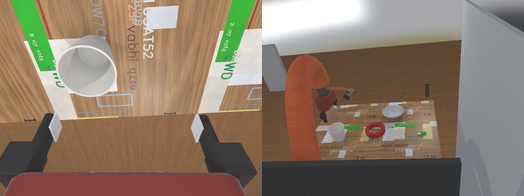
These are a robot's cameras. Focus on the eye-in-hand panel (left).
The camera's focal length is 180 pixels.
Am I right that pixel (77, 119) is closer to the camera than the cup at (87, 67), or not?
No
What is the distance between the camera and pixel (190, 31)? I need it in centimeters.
30.7 centimeters
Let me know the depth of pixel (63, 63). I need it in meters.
0.277 meters
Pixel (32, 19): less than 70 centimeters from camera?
Yes
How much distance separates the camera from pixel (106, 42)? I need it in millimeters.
310 millimeters
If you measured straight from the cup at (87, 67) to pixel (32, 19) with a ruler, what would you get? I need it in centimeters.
11.5 centimeters
